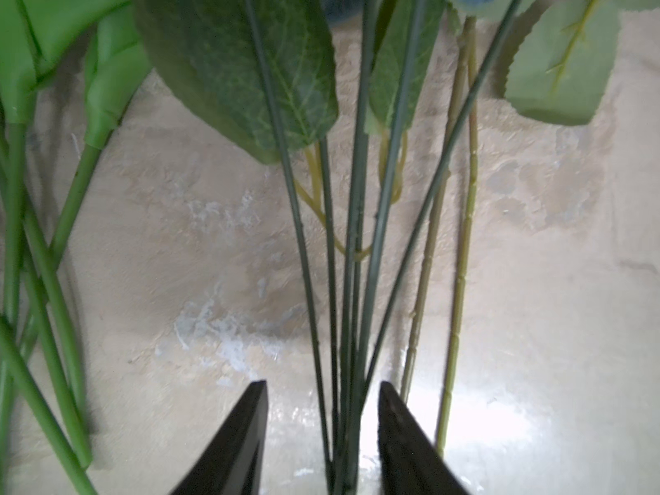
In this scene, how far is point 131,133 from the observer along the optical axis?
122mm

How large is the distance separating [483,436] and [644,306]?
0.09 m

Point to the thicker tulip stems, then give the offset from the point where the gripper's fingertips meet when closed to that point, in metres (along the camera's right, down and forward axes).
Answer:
[12,257], offset (-0.132, -0.044, 0.018)

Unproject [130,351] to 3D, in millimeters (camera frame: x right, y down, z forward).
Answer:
(-95, 46, 129)

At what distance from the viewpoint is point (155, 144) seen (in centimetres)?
12.3

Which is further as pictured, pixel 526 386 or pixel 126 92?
pixel 526 386

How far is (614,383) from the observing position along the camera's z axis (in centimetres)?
13.3

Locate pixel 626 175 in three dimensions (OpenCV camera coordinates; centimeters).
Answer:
(13.1, -3.0, 12.7)

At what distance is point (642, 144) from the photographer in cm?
12.6

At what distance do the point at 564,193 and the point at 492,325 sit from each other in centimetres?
6.4

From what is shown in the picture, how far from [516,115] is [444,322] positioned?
9.2 centimetres

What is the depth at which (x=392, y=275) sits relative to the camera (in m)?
0.13

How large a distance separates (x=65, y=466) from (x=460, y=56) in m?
0.24

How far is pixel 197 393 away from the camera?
13.1cm

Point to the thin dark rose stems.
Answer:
(351, 257)

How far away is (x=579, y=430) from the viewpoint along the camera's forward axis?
0.14 metres

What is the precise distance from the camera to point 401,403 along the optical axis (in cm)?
8.3

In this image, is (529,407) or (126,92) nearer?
(126,92)
